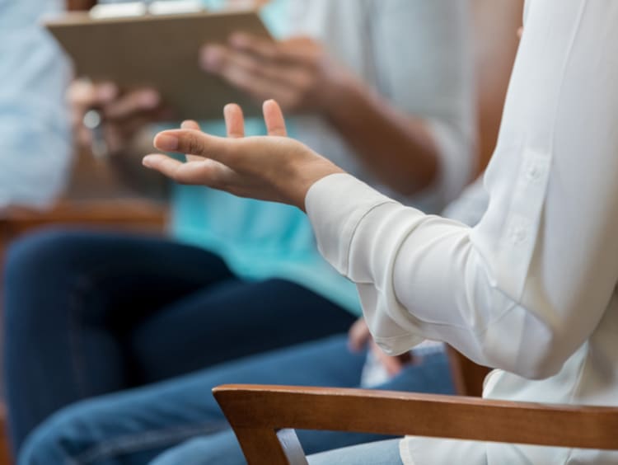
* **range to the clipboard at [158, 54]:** 66.4 inches
